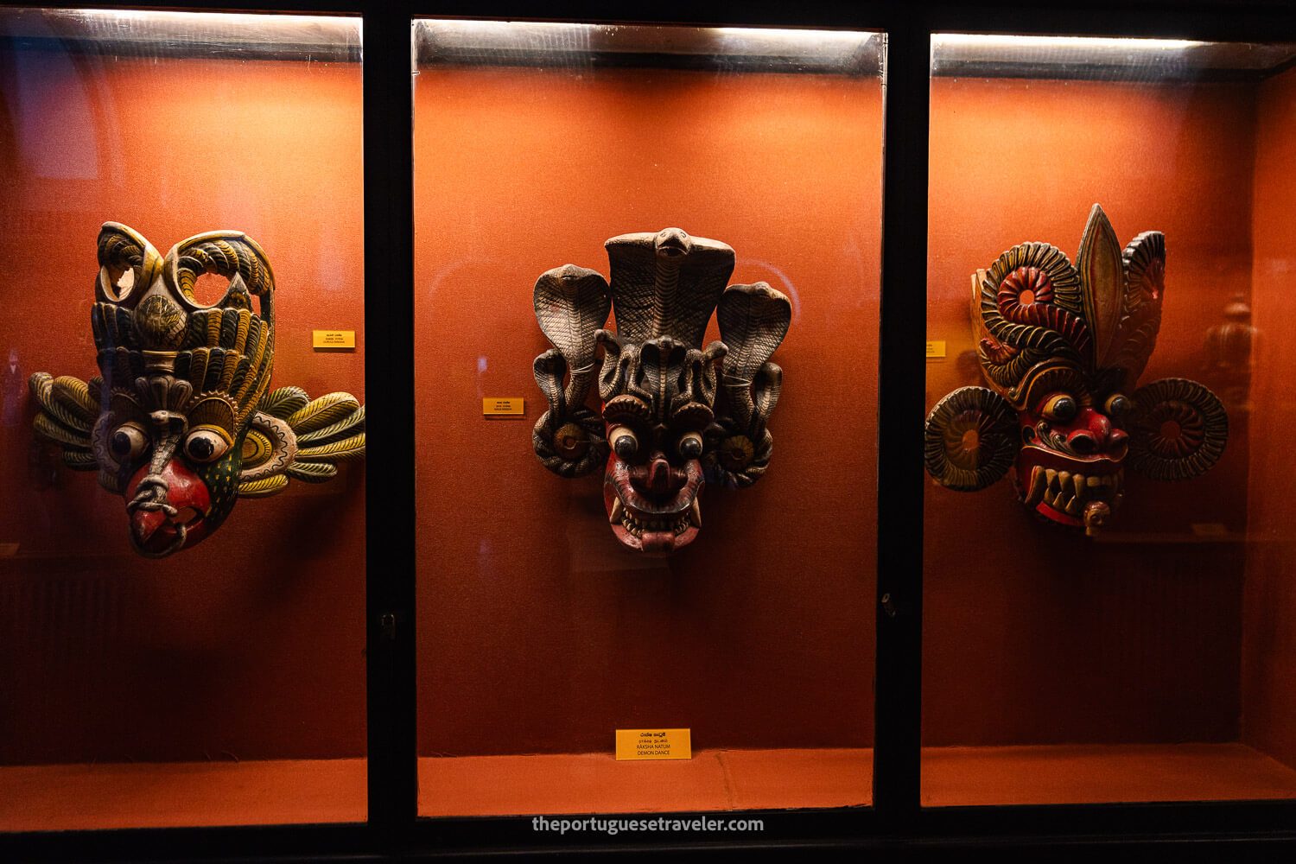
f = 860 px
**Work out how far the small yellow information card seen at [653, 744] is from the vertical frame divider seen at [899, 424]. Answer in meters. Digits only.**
0.591

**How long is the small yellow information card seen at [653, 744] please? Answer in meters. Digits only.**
0.111

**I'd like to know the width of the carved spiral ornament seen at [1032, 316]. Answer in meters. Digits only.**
0.157

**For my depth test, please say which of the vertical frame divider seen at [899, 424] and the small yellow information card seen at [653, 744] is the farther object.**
small yellow information card

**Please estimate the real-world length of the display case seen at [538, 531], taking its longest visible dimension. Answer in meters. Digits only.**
1.141

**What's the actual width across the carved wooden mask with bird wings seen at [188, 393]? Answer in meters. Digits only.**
0.393

